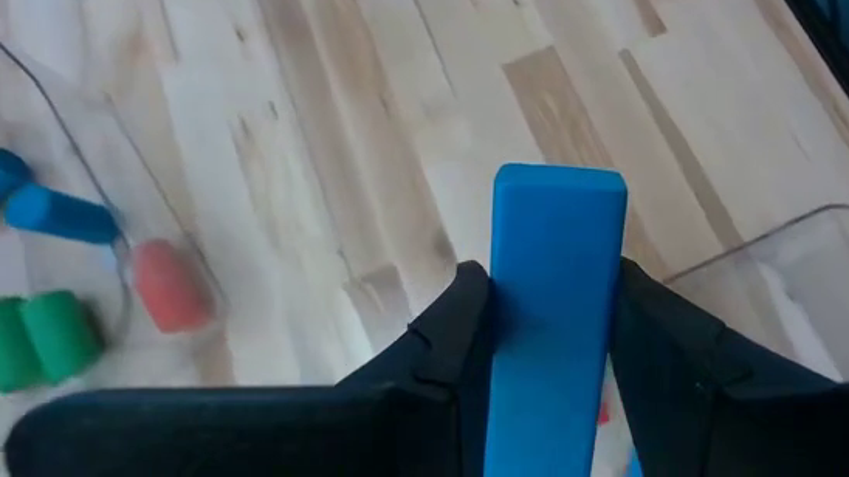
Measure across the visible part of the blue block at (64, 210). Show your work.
Real size ≈ 2.7 cm
Edge pixels: (59, 235), (67, 196)
Apparent size = √((67 − 59)² + (235 − 196)²) = 40 px
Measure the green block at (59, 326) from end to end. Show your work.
Real size ≈ 5.9 cm
Edge pixels: (46, 293), (78, 374)
Apparent size = √((78 − 46)² + (374 − 293)²) = 87 px
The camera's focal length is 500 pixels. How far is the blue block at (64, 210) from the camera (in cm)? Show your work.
Distance = focal length × real size / apparent size = 500 × 2.7 / 40 = 33.8 cm
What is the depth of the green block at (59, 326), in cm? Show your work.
Distance = focal length × real size / apparent size = 500 × 5.9 / 87 = 33.9 cm
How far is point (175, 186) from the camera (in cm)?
38.8
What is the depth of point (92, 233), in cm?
36.0
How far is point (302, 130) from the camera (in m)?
0.394
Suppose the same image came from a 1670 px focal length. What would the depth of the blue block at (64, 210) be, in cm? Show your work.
Distance = focal length × real size / apparent size = 1670 × 2.7 / 40 = 112.7 cm
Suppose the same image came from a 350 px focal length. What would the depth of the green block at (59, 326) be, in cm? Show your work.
Distance = focal length × real size / apparent size = 350 × 5.9 / 87 = 23.7 cm
